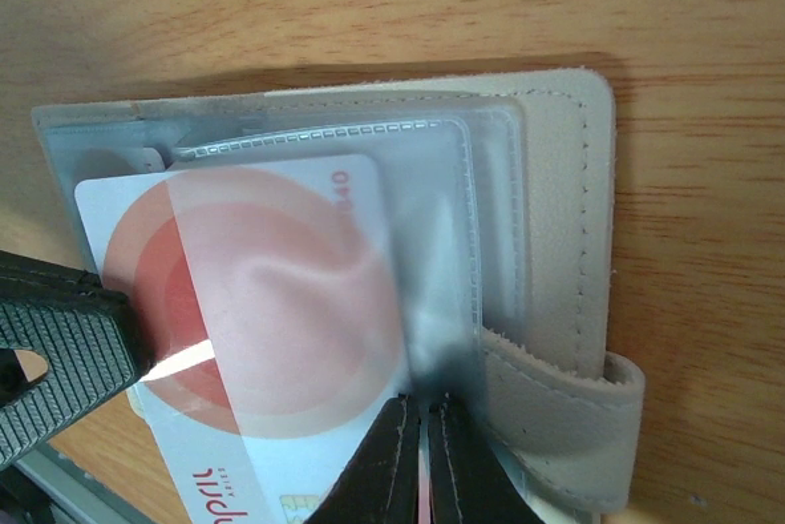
Q1. If the pale stitched sleeve at 558,189 is struck on the side facing away from the red disc at 253,310, which way does it get knocked from the camera's view, right or left?
A1. Left

Q2. After exchanging the two side halves of this picture, would the left half contain the red disc at 253,310?
A2. No

Q3. Suppose the image is mirrored top-to-bottom; is the pale stitched sleeve at 558,189 then positioned lower in it than the red disc at 253,310?
A3. Yes

